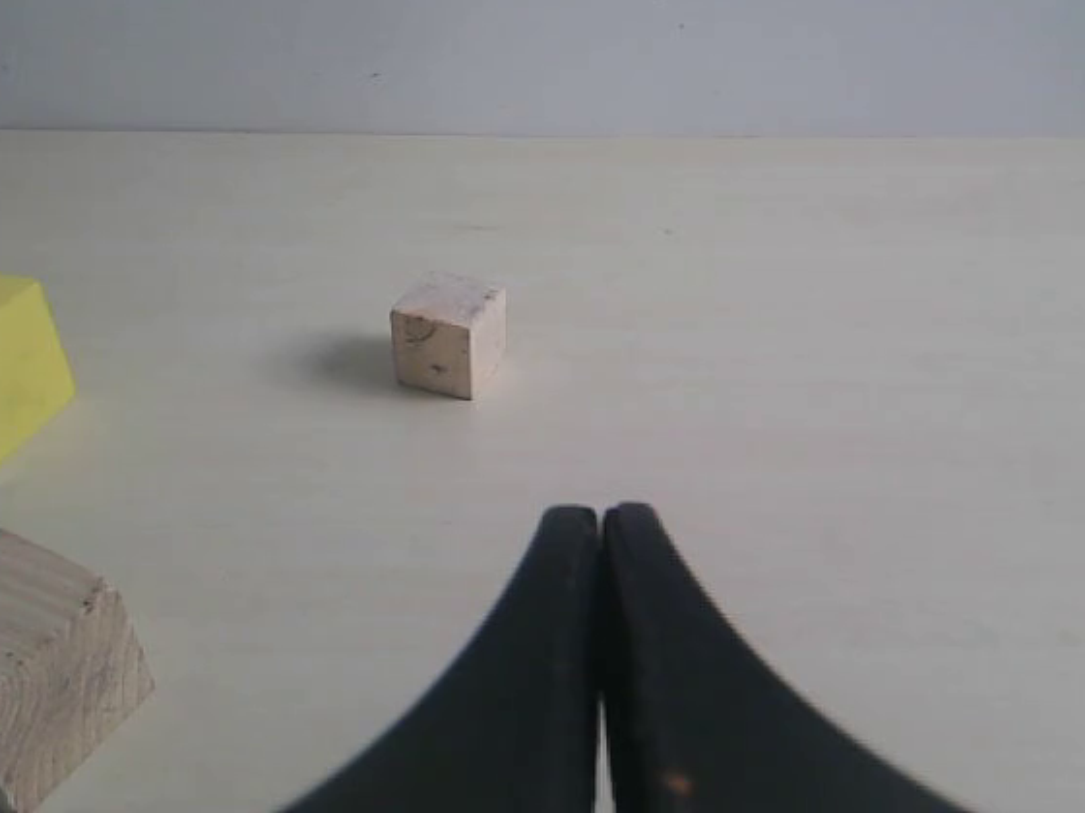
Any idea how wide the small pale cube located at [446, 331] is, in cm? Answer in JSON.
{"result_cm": 5.2}

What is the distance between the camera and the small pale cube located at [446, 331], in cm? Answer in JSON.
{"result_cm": 41.9}

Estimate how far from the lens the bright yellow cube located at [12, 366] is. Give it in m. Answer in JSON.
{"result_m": 0.394}

